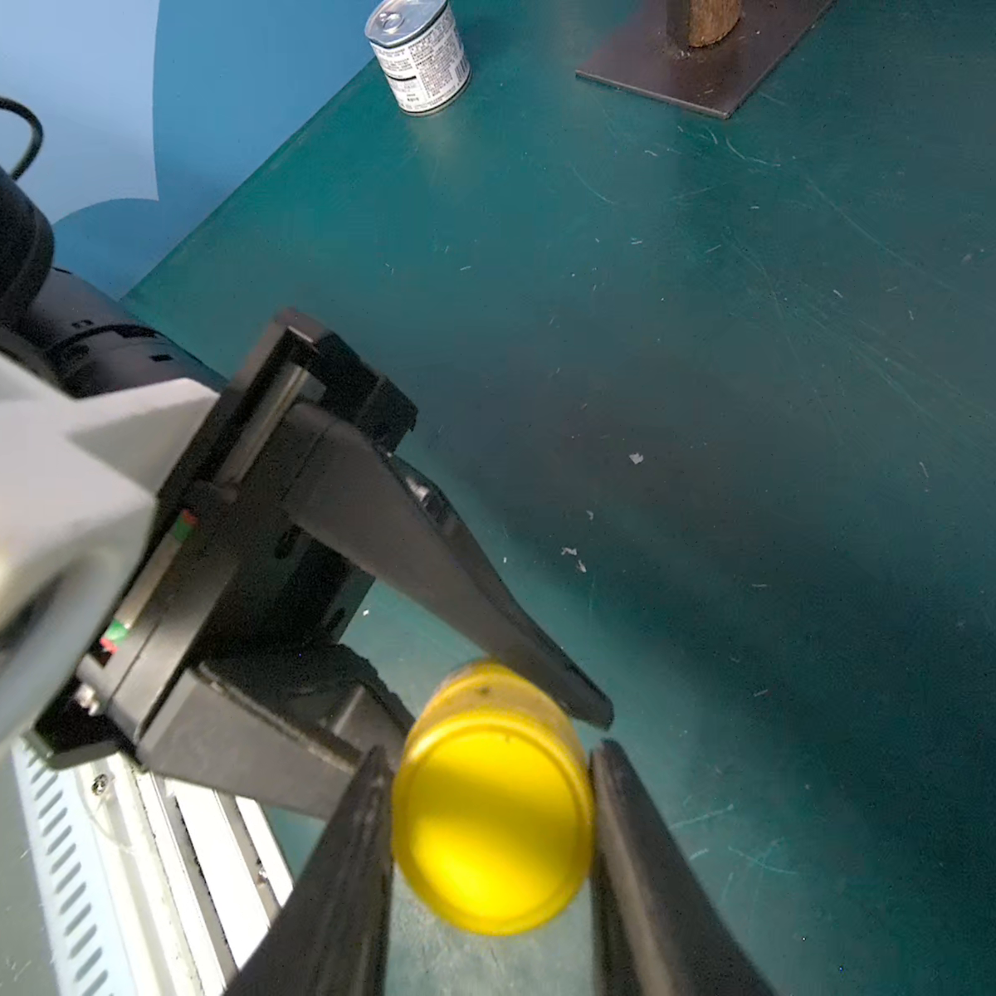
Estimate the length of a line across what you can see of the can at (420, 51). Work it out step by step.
Physical span ≈ 7.2 cm
Endpoints: (380, 65), (459, 39)
Span in the image = √((459 − 380)² + (65 − 39)²) = 83 px
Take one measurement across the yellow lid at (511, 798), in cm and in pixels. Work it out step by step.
Physical span ≈ 3.0 cm
Endpoints: (393, 798), (592, 798)
Span in the image = 592 − 393 = 199 px
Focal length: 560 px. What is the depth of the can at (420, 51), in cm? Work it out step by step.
Distance from the camera = focal length × physical span / span in the image = 560 × 7.2 / 83 = 48.6 cm
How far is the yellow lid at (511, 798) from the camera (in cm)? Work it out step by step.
Distance from the camera = focal length × physical span / span in the image = 560 × 3.0 / 199 = 8.4 cm
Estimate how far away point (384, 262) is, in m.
0.441
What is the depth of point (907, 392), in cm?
27.7
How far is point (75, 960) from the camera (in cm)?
29.0
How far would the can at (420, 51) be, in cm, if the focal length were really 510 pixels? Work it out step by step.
Distance from the camera = focal length × physical span / span in the image = 510 × 7.2 / 83 = 44.2 cm
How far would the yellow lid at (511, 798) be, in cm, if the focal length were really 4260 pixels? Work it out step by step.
Distance from the camera = focal length × physical span / span in the image = 4260 × 3.0 / 199 = 64.2 cm
